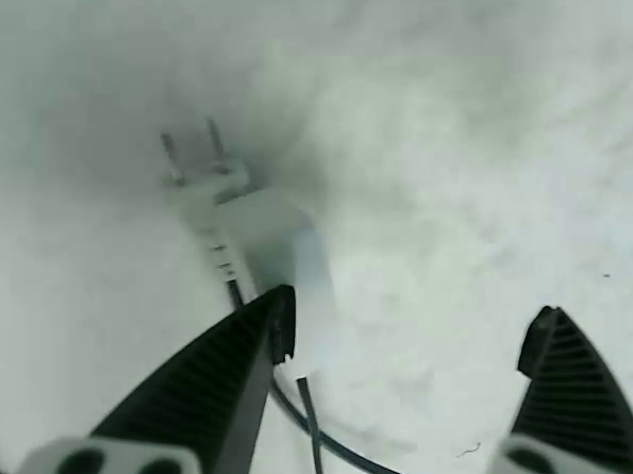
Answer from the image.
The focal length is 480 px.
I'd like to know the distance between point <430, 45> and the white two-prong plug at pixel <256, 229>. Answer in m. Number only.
0.073
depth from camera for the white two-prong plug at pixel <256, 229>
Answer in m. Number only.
0.141
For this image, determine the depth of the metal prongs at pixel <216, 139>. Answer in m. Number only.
0.153
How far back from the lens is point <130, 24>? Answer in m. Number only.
0.138
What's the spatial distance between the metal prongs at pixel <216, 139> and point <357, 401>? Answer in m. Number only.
0.121
